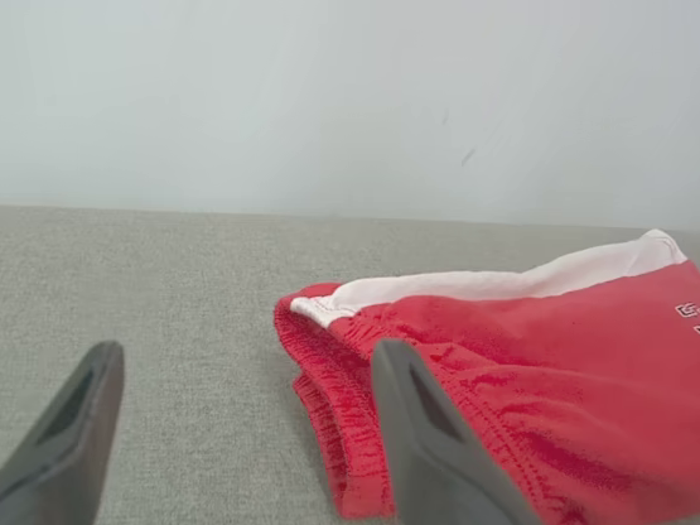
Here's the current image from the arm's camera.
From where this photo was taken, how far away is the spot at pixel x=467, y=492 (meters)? 0.077
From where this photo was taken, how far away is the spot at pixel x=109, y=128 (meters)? 0.535
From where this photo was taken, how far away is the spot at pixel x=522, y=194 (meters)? 0.678
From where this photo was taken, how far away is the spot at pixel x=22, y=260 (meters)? 0.328
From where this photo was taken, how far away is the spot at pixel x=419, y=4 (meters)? 0.562
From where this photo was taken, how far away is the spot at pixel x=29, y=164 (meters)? 0.530
